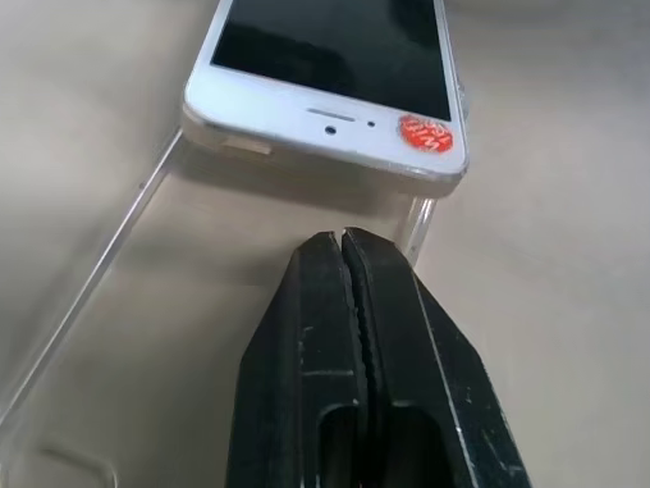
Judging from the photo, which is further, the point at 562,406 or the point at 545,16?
the point at 545,16

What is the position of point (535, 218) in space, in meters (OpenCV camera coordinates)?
(0.048, -0.006, 0.117)

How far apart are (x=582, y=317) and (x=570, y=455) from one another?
2.9 centimetres

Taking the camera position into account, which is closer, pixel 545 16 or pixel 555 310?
pixel 555 310

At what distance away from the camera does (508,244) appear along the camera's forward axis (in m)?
0.113

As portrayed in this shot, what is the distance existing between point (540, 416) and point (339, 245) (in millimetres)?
49

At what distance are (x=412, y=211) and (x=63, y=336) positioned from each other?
0.245 ft

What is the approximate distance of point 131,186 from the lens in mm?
105

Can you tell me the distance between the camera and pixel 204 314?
9.4cm

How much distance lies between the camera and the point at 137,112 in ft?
0.372

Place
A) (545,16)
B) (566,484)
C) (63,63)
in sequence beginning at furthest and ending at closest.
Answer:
(545,16) > (63,63) > (566,484)

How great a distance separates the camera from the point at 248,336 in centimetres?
9.3

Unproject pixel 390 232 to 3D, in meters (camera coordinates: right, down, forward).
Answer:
(0.014, -0.003, 0.110)

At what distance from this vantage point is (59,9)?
12.5 cm

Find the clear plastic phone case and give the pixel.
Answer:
[78,338]

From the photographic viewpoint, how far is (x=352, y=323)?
67 mm

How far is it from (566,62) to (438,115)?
0.227 ft

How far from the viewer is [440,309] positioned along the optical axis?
0.073 meters
